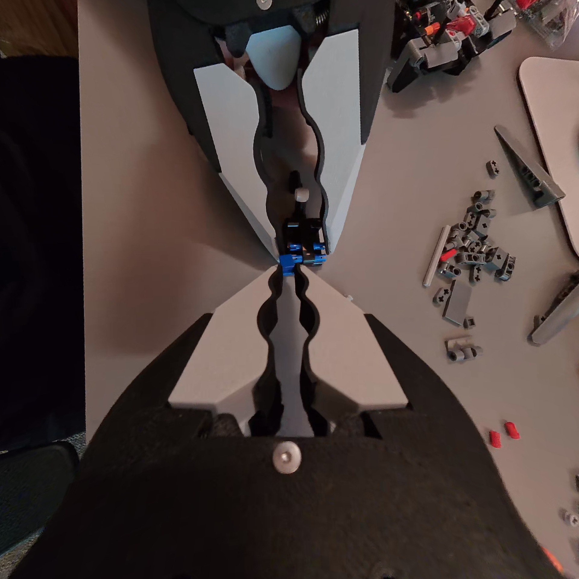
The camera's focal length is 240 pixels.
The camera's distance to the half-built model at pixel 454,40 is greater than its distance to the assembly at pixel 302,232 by 34 mm.
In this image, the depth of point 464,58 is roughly 200 mm.
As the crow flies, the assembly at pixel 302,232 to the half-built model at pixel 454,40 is 206 mm.
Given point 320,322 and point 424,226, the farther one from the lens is point 424,226.
